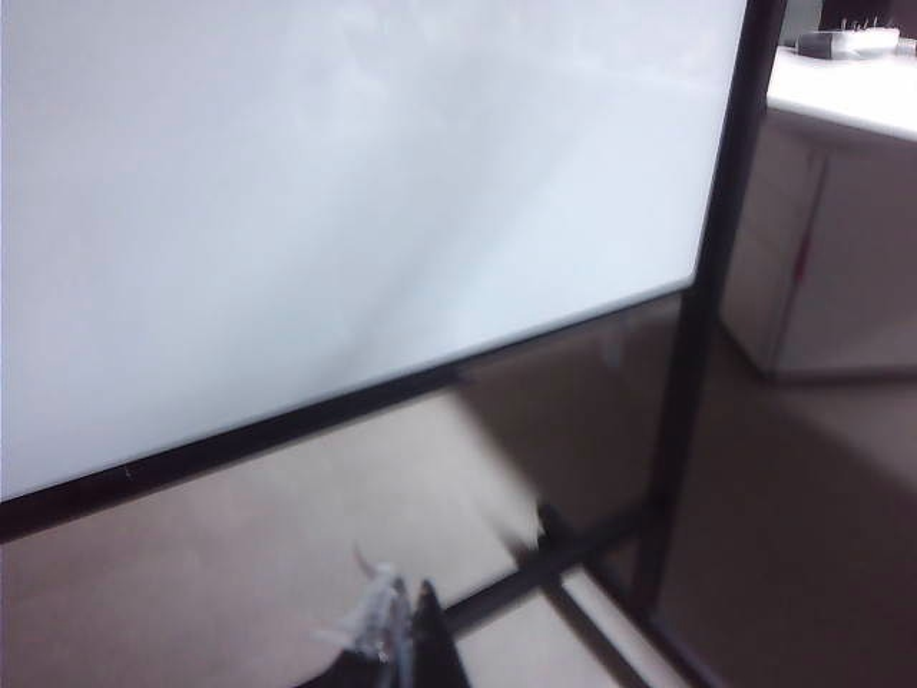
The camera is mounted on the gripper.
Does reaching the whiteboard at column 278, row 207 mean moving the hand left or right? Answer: left
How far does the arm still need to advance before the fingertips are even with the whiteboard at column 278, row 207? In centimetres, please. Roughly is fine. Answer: 38 centimetres
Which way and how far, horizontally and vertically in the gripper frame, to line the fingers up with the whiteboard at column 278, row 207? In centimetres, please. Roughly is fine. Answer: 13 centimetres left and 6 centimetres down
